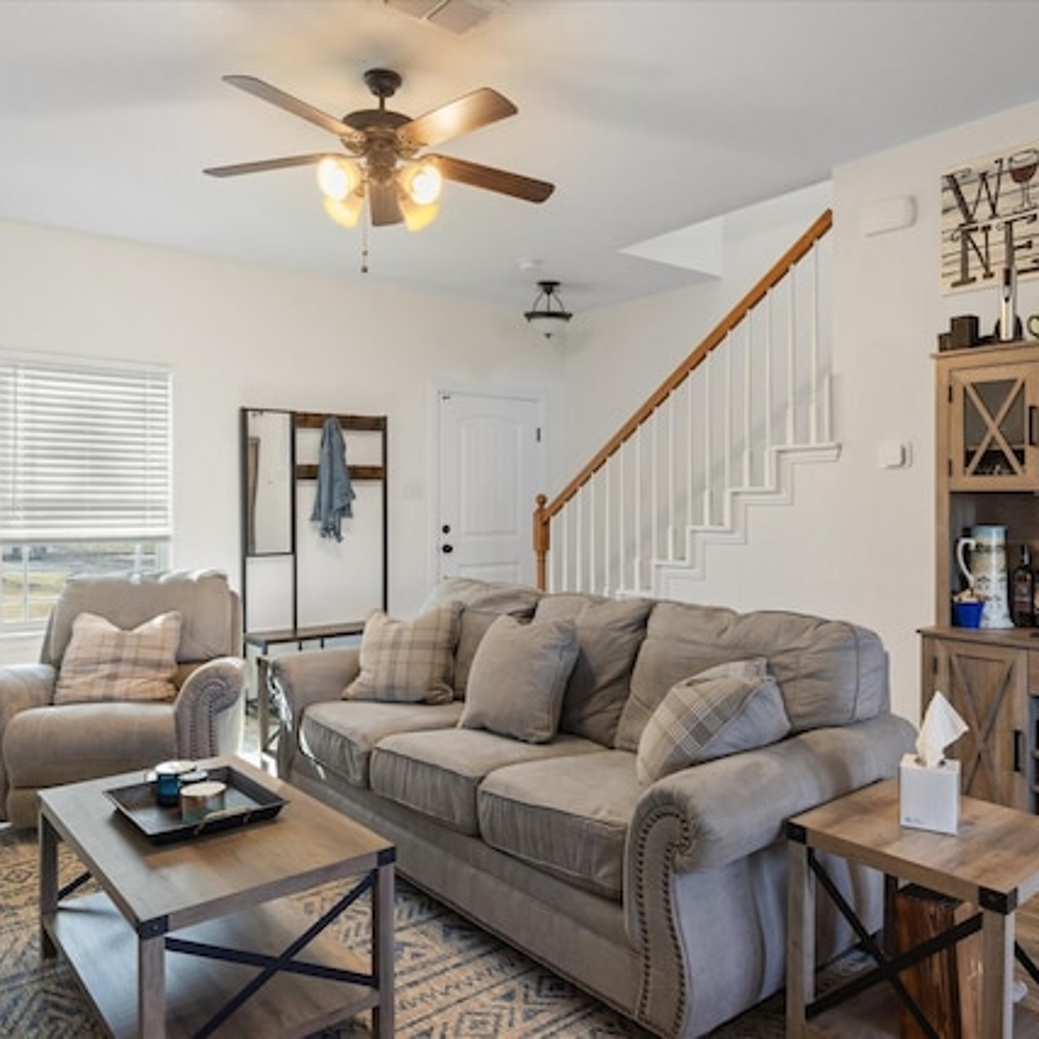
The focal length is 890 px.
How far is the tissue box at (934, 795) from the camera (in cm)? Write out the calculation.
Edges: (945, 759), (945, 835)
True size ≈ 17.3 cm
Size in pixels = 835 - 759 = 76 px
Distance from the camera = focal length · true size / size in pixels = 890 · 17.3 / 76 = 202.6 cm
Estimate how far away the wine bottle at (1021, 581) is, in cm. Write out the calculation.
Edges: (1021, 545), (1021, 627)
True size ≈ 30.3 cm
Size in pixels = 627 - 545 = 82 px
Distance from the camera = focal length · true size / size in pixels = 890 · 30.3 / 82 = 328.9 cm
